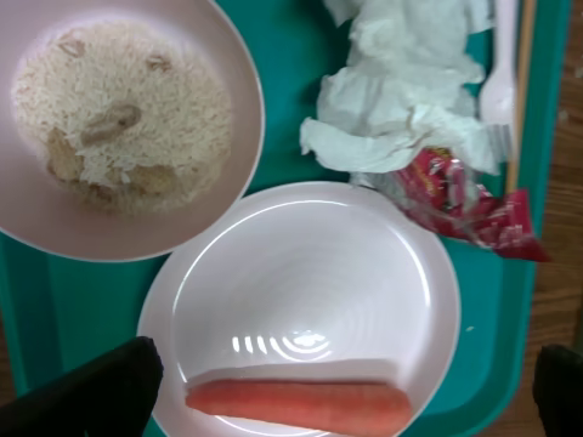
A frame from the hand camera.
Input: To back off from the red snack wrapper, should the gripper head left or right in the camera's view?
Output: left
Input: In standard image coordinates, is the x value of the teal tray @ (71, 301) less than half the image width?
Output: yes
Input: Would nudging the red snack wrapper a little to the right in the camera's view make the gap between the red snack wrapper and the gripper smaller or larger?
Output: larger
